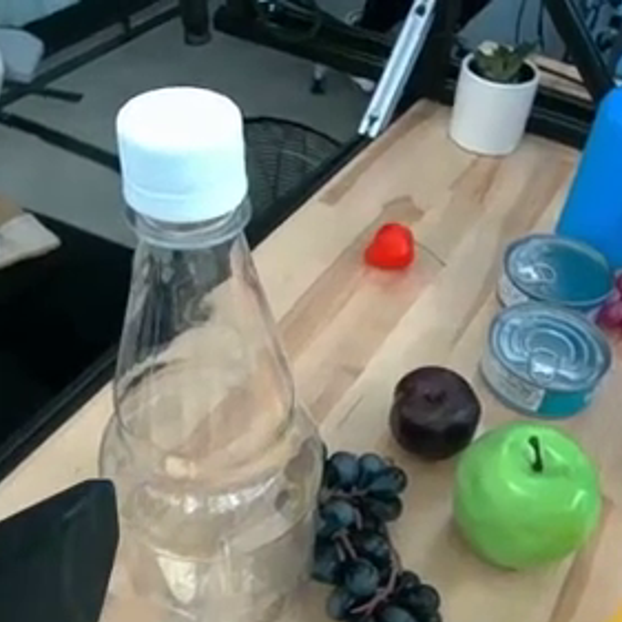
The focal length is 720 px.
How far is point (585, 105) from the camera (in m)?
0.76
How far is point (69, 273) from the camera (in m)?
0.84
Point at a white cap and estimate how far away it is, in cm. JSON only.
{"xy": [180, 122], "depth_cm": 16.9}
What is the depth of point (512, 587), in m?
0.41
